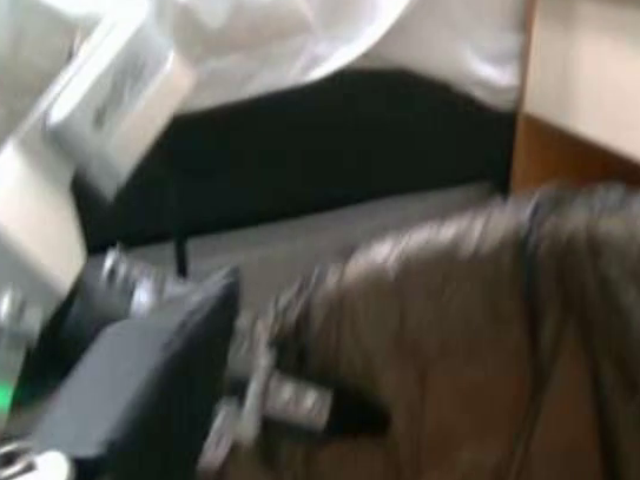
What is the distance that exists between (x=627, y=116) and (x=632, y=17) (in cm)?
8.7

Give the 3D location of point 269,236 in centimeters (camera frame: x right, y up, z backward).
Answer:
(-6.2, 0.3, -74.9)

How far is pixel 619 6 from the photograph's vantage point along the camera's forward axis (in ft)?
2.135

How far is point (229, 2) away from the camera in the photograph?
58.7cm

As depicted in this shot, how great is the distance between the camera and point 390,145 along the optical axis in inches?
31.60

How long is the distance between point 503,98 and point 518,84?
0.026m

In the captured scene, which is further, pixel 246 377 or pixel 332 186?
pixel 332 186

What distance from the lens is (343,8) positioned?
627mm

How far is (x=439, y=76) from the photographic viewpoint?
0.783 meters

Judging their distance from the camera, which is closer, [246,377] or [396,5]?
[246,377]

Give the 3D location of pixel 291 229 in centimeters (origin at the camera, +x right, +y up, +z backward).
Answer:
(-3.5, 1.0, -76.2)

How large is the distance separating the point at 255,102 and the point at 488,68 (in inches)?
13.32

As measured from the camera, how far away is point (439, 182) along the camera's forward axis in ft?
2.815

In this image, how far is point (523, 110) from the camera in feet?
2.742

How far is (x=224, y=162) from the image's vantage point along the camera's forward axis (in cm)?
71.1

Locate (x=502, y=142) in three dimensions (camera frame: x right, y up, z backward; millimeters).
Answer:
(289, 116, -882)

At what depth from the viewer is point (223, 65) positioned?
62.4cm

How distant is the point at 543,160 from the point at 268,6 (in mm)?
498

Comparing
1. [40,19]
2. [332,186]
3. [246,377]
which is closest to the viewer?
[246,377]

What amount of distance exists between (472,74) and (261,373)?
0.646m

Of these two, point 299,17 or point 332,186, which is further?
point 332,186

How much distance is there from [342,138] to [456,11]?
0.670 ft

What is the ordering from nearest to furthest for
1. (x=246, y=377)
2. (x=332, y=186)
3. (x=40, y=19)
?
(x=246, y=377) < (x=40, y=19) < (x=332, y=186)
